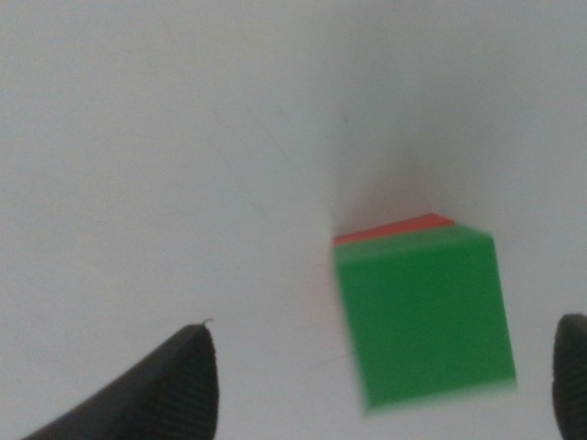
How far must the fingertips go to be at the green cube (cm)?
approx 5.4 centimetres
